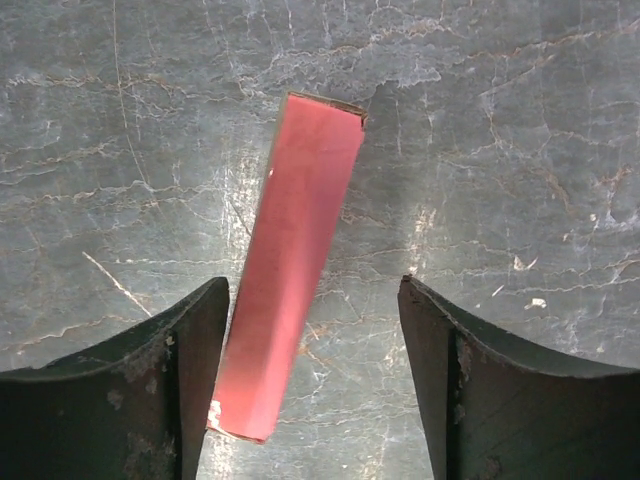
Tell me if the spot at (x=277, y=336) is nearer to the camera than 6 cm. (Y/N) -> N
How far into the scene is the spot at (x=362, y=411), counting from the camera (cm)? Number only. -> 23.7
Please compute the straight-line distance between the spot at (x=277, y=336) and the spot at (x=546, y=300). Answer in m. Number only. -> 0.157
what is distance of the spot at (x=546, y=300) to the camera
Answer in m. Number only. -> 0.210
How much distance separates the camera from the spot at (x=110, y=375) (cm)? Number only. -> 6.6
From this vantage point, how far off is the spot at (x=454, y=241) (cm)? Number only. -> 20.5
